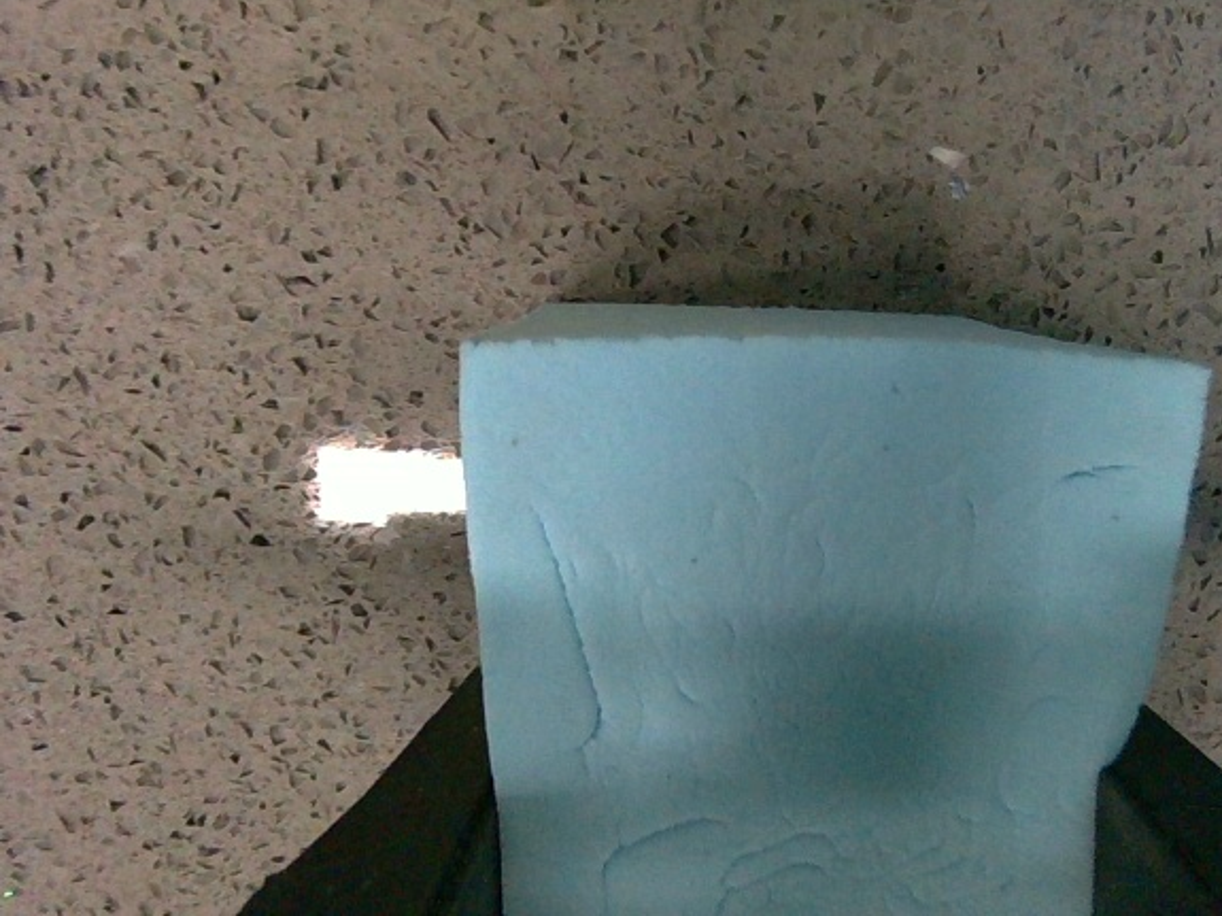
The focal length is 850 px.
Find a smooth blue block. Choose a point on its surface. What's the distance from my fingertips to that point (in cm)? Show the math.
Where the fingertips would meet: at (748, 606), depth ≈ 10.0 cm
Smooth blue block: at (823, 574), depth ≈ 6.7 cm
Ahead = object depth - fingertip depth = 6.7 - 10.0 = -3.3 cm
Right of the fingertips ≈ 0.3 cm
Down from the fingertips ≈ -1.0 cm
Total distance = √(ahead² + right² + down²) = √((-3.3)² + 0.3² + (-1.0)²) = 3.5 cm
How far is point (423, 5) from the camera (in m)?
0.110
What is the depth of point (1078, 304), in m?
0.118
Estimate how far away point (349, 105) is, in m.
0.111
